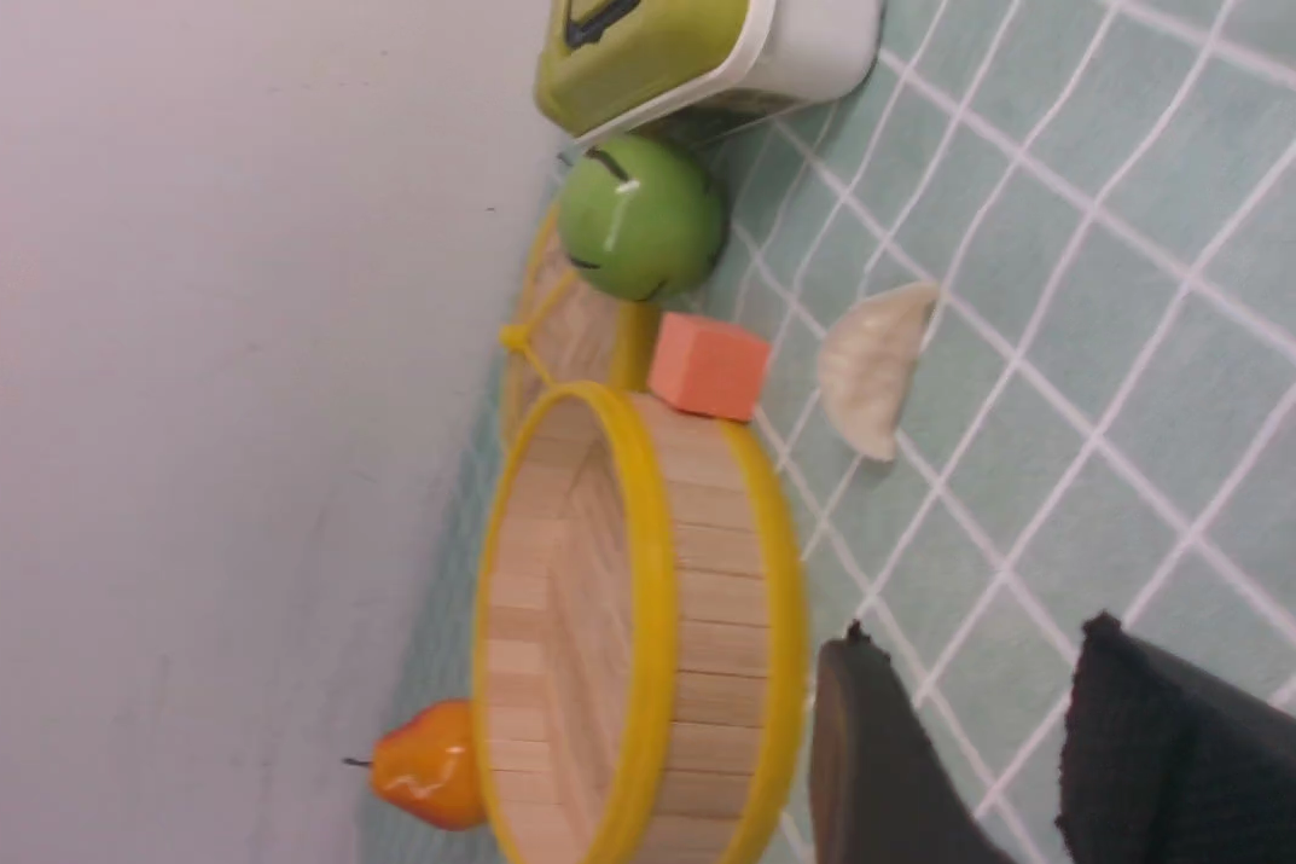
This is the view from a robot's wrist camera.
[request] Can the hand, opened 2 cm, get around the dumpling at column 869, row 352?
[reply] nope
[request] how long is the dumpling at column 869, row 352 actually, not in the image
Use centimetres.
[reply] 5.0 cm
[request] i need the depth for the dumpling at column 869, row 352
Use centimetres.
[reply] 35.8 cm
